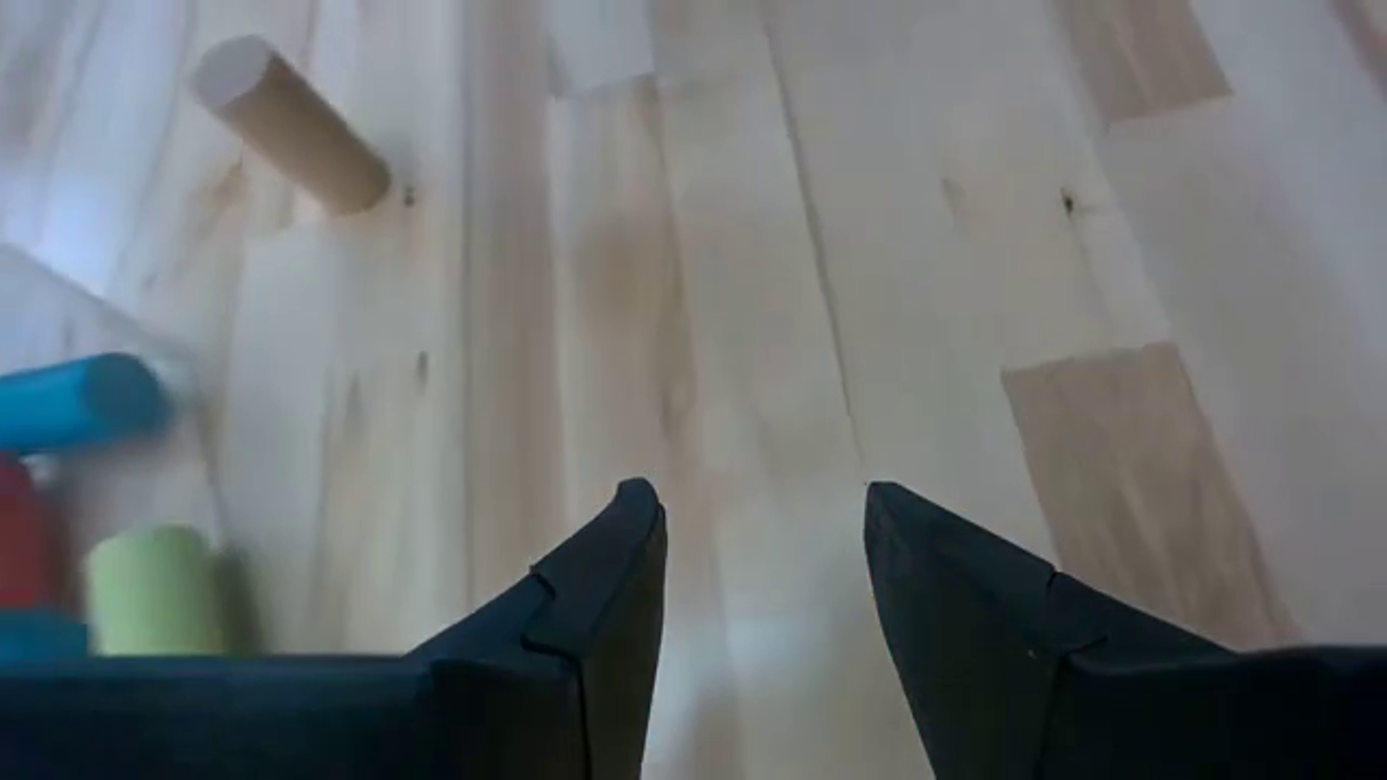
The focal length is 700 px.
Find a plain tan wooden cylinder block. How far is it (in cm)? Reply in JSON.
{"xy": [252, 89], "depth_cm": 22.0}
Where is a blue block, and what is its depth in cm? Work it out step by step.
Location: (94, 399)
Edges: (72, 362), (88, 443)
Size in pixels = sqrt((88 - 72)^2 + (443 - 362)^2) = 83 px
Real size: about 2.8 cm
Depth = focal length * real size / size in pixels = 700 * 2.8 / 83 = 23.6 cm
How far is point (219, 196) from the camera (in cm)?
29.5
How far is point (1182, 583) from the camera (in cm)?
17.0
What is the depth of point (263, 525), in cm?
23.4
